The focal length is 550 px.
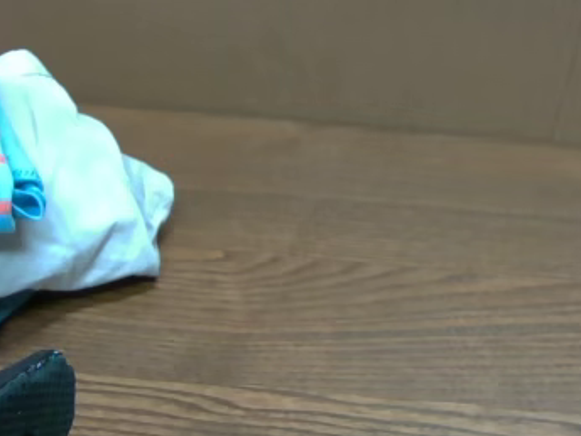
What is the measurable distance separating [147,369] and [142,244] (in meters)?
0.079

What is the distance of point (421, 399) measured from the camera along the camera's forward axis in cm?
30.2

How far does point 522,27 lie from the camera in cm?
53.0

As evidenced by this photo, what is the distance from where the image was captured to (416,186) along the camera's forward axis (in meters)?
0.501

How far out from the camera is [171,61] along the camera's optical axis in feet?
1.989

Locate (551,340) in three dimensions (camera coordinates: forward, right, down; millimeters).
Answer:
(339, 166, 78)

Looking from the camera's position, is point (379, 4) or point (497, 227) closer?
point (497, 227)

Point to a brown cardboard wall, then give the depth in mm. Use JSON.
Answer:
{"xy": [301, 0], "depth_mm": 549}

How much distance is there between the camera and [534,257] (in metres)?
0.410

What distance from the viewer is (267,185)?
0.498 metres

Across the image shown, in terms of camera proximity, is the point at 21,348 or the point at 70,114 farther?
the point at 70,114

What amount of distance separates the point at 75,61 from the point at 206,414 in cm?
47.2

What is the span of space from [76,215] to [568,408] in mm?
300

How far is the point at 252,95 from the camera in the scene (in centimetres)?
61.5

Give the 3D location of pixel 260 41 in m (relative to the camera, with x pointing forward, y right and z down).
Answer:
(0.579, -0.030, -0.188)

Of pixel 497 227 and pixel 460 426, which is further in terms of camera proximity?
pixel 497 227

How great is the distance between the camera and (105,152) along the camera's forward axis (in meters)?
0.388

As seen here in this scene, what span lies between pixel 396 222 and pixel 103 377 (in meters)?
0.248
